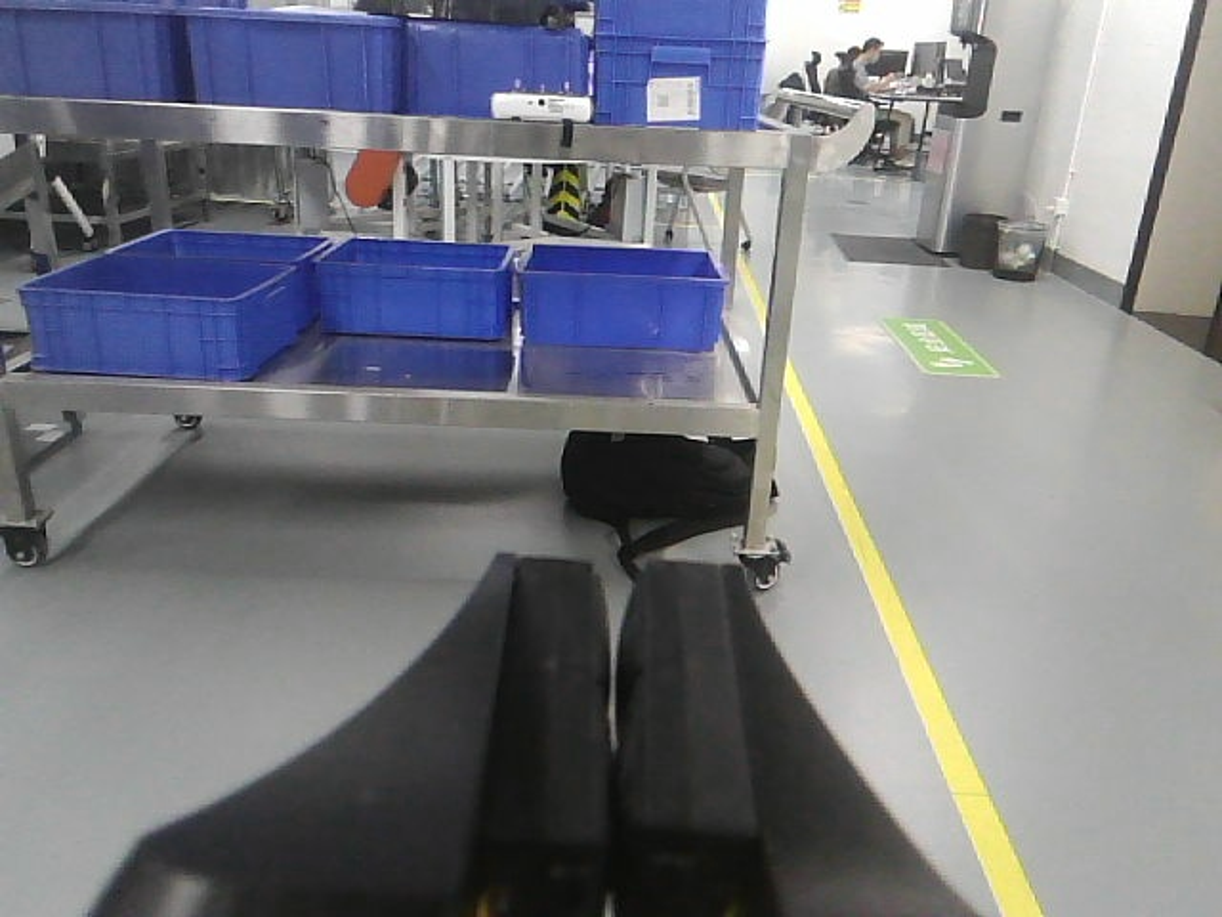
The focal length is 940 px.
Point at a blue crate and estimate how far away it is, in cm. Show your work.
Pixel: (587, 297)
Opposite edges: (523, 292), (723, 302)
Span in the image = √((723 - 523)² + (302 - 292)²) = 200 px
True span ≈ 40.4 cm
Depth = focal length × true span / span in the image = 940 × 40.4 / 200 = 189.9 cm
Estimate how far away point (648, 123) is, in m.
1.56
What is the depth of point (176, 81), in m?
1.57
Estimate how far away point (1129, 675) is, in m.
1.74
